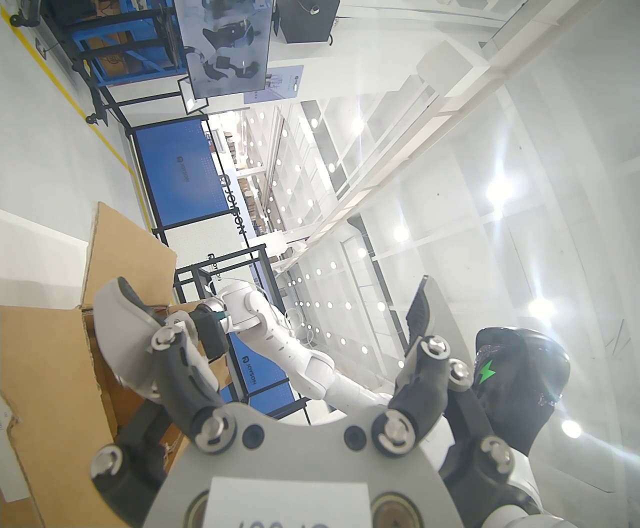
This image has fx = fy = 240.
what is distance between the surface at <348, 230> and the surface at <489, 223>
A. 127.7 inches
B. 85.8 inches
A
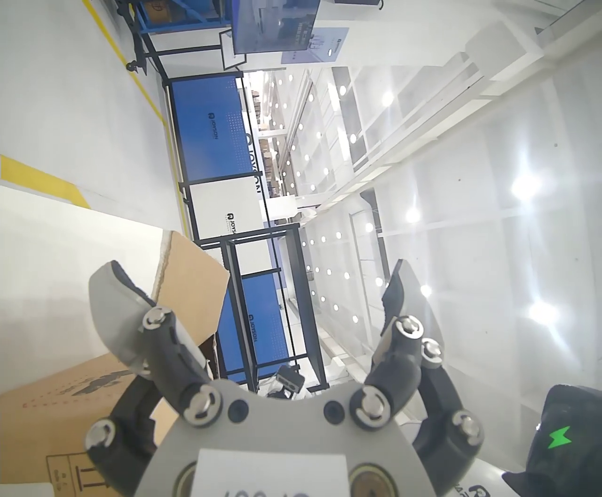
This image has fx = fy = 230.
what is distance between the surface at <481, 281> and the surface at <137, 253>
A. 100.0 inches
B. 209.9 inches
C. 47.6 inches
B
